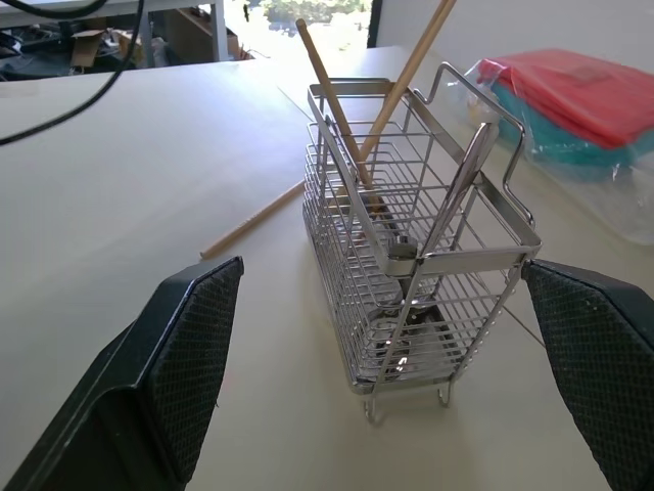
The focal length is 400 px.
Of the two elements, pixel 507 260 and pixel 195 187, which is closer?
pixel 507 260

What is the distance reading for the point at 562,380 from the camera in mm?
84

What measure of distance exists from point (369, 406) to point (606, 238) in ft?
1.117

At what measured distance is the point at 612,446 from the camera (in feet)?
0.224

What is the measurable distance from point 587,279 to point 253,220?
1.118ft

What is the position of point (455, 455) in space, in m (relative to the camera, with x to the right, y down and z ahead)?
(0.083, 0.131, 0.249)

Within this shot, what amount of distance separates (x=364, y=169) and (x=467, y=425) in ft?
0.677

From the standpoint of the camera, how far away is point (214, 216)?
405 mm

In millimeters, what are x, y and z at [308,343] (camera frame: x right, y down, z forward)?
(-11, 74, 304)

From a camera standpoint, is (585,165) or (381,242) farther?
(585,165)

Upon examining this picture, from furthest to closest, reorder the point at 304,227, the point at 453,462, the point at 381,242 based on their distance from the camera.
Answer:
1. the point at 304,227
2. the point at 453,462
3. the point at 381,242

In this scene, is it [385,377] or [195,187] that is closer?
[385,377]

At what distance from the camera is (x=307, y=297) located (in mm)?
338

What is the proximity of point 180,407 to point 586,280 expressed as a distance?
7.9cm

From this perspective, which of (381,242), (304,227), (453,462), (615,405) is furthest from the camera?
(304,227)

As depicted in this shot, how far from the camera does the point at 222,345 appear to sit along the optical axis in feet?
0.284

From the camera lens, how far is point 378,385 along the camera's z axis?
0.837 ft

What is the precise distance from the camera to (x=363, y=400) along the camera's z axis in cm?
27.5

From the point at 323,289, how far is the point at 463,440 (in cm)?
15.4

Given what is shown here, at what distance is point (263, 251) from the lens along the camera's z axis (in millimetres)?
375

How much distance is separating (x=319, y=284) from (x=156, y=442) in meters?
0.291

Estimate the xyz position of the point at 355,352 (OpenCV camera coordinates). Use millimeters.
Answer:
(23, 74, 278)

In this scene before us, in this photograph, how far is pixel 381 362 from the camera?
258mm
